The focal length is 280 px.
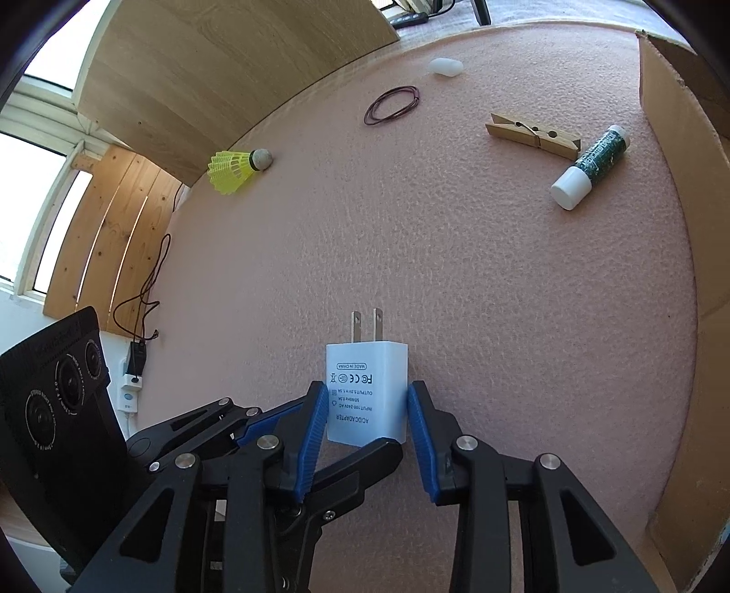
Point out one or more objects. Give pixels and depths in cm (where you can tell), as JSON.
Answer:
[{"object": "pink table", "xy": [456, 273], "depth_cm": 13.7}, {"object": "glue stick", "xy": [589, 166]}, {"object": "white adapter", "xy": [366, 392], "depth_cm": 11.4}, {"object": "cardboard box", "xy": [718, 243]}]

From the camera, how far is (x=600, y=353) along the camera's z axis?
9.0 centimetres

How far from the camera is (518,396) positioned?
0.108m

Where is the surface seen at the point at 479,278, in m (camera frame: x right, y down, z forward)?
(0.056, -0.019, 0.129)

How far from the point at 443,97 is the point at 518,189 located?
0.114 m

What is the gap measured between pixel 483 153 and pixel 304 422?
0.563ft

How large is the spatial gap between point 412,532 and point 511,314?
12.3cm

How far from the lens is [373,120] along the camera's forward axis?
202 mm

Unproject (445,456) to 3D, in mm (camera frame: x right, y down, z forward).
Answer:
(23, 41, 73)

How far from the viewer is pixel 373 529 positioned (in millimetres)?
128

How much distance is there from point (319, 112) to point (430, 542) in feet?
1.298

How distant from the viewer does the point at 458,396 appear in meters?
0.124

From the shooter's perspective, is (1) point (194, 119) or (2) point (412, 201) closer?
(2) point (412, 201)

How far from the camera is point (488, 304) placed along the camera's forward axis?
0.125 metres

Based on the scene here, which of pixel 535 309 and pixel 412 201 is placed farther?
pixel 412 201

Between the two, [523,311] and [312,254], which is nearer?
[523,311]

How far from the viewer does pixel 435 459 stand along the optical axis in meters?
0.073

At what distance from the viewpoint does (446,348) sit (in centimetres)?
13.2
